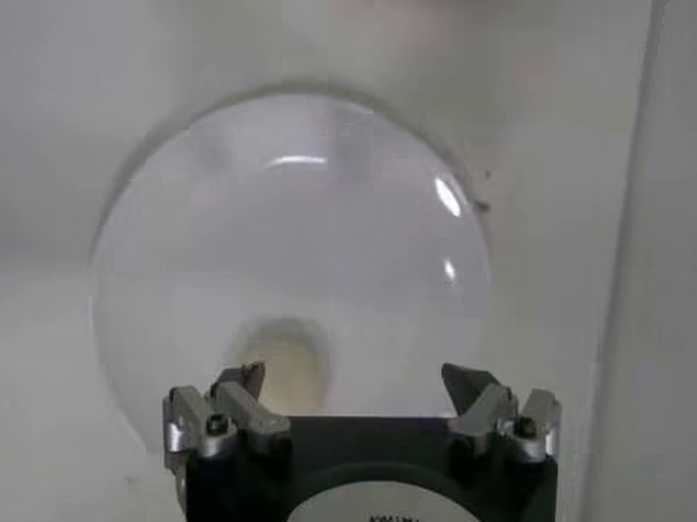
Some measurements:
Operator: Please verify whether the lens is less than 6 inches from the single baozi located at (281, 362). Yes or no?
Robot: No.
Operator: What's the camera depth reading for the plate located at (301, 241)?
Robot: About 15.2 inches.
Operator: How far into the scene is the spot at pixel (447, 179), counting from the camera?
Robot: About 16.6 inches.
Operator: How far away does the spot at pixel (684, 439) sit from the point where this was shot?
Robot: About 15.5 inches.
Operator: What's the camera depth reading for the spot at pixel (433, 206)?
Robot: About 16.0 inches.
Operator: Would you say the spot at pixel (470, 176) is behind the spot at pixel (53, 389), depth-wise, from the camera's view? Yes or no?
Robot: Yes.
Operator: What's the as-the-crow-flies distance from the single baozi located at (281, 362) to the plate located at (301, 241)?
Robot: About 4.0 inches.
